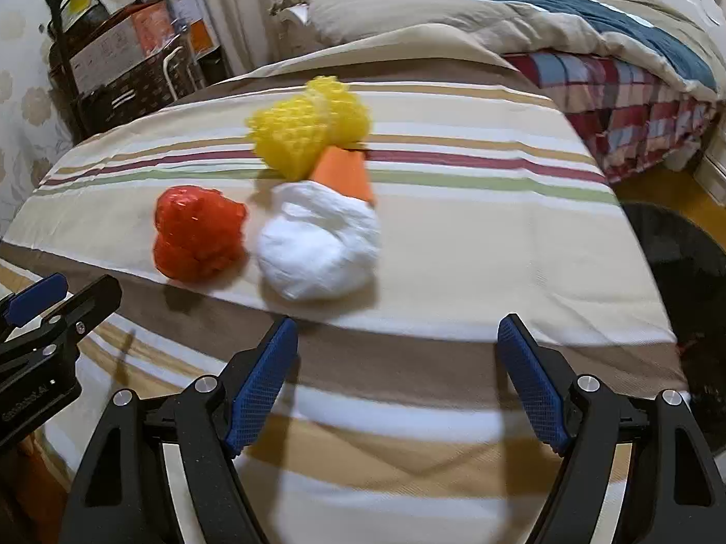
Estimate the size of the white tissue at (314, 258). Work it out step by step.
True size ≈ 4.6 cm
Opposite edges: (302, 300), (335, 191)
Apparent size = √((335 - 302)² + (300 - 191)²) = 114 px
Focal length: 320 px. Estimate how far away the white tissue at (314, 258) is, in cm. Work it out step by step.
Depth = focal length · true size / apparent size = 320 · 4.6 / 114 = 12.9 cm
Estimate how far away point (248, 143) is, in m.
0.232
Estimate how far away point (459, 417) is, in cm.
10.3
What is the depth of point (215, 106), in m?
0.295
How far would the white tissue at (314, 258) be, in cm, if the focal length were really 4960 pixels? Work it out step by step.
Depth = focal length · true size / apparent size = 4960 · 4.6 / 114 = 200.1 cm
